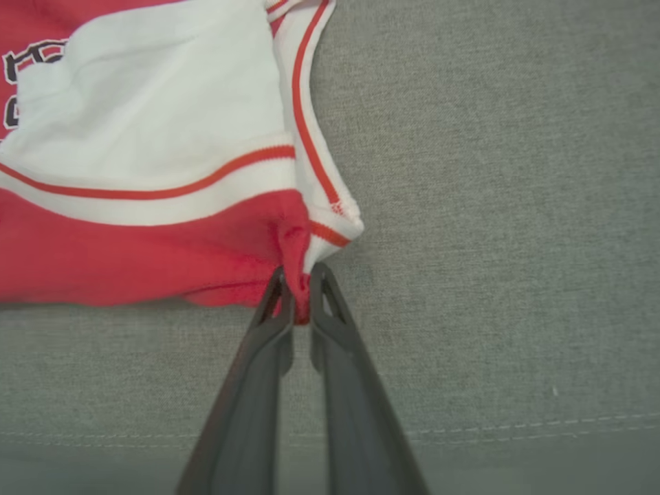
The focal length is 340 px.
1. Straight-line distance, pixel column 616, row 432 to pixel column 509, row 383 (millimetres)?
43
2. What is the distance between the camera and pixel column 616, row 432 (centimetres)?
14
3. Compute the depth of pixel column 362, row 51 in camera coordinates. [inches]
7
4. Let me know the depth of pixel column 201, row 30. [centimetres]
16
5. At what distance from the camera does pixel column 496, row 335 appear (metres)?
0.14
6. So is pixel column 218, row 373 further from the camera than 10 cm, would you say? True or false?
true
